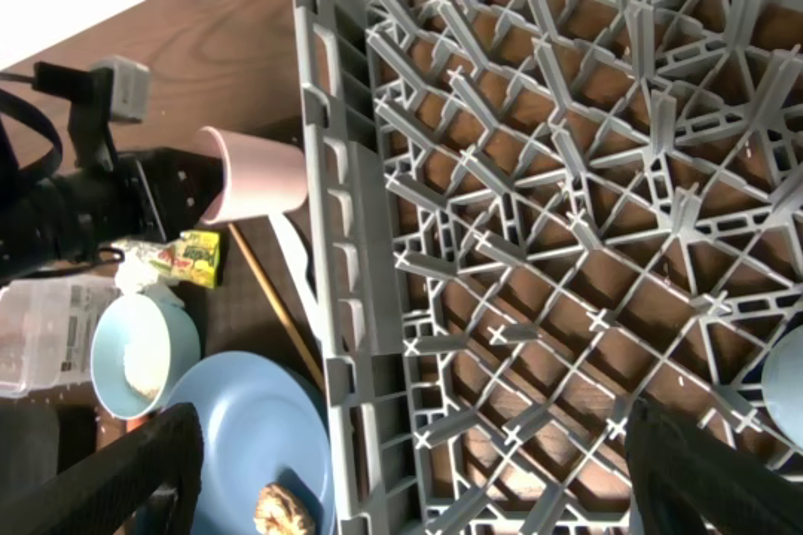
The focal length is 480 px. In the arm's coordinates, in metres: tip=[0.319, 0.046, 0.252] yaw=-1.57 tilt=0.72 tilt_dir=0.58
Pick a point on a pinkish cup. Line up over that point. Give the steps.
Pinkish cup: pixel (265, 168)
Where the gripper would land: (586, 372)
Offset right in the picture ≈ -0.234 m
Offset up in the picture ≈ 0.159 m
Picture right, in the arm's axes = (cos(yaw), sin(yaw)) = (cos(-1.57), sin(-1.57)) = (0.001, -1.000)
Picture up, in the arm's axes = (-sin(yaw), cos(yaw)) = (1.000, 0.001)
Move = offset right × picture right + offset up × picture up = -0.234 × (0.001, -1.000) + 0.159 × (1.000, 0.001) = (0.159, 0.234) m
Target = tip + move = (0.319, 0.046) + (0.159, 0.234) = (0.478, 0.280) m
Length of the move = √(0.159² + 0.234²) = 0.283 m
Already lined up (within 0.02 m)? 0.283 ≥ 0.02, so no
